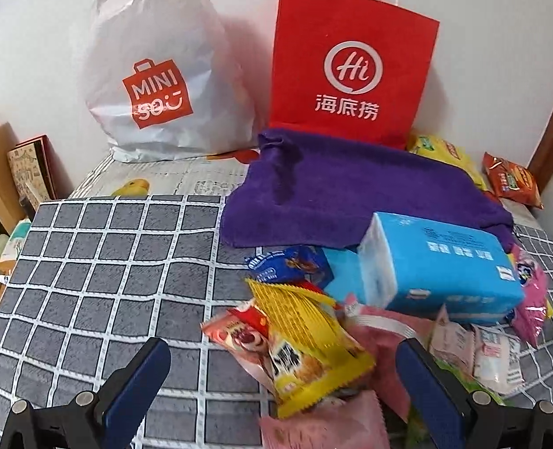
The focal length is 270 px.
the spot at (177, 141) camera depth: 14.5 inches
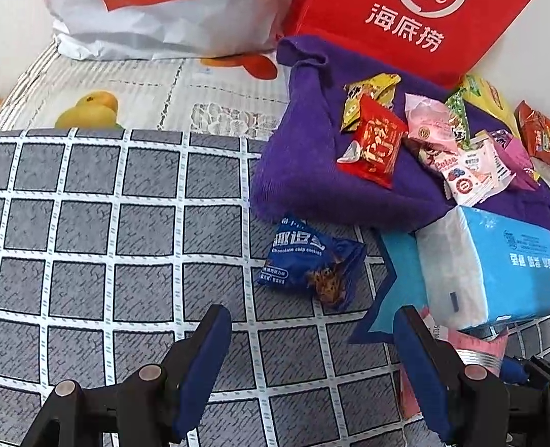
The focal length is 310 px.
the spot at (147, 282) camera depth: 6.5 inches
